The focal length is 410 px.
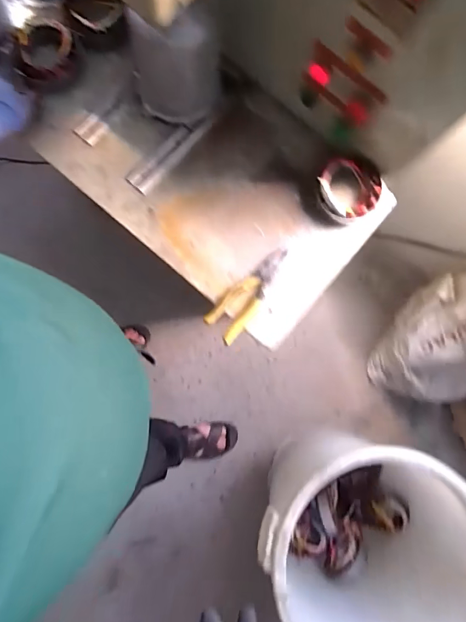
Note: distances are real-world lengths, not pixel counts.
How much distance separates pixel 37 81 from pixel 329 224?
1.859 feet

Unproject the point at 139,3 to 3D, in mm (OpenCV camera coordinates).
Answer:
(-98, -321, 403)

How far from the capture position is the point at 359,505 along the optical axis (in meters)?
1.119

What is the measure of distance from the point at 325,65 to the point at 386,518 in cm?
99.8

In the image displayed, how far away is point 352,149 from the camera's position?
687 millimetres

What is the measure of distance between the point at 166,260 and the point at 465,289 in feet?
2.829

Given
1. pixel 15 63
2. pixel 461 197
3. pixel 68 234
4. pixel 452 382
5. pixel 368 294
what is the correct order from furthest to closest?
pixel 68 234, pixel 368 294, pixel 452 382, pixel 461 197, pixel 15 63

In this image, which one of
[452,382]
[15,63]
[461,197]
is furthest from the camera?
[452,382]

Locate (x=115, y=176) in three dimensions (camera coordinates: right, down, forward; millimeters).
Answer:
(-205, -238, 701)

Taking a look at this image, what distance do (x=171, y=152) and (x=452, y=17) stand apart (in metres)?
0.458

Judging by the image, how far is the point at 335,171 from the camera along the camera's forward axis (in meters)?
0.708

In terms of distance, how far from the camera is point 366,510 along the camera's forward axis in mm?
1113

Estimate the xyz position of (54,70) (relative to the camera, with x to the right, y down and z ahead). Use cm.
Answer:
(-31.0, -42.1, 68.2)

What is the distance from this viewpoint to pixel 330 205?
69.9cm

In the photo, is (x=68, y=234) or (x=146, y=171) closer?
(x=146, y=171)

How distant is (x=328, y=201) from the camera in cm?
69.4

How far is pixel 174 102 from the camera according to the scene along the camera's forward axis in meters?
0.699

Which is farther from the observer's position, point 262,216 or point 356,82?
point 262,216

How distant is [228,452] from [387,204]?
1.029m

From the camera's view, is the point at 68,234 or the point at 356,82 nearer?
the point at 356,82

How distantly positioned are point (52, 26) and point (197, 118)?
29.0cm

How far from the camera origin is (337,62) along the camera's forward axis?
1.819 ft

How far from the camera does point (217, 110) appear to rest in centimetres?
72.0
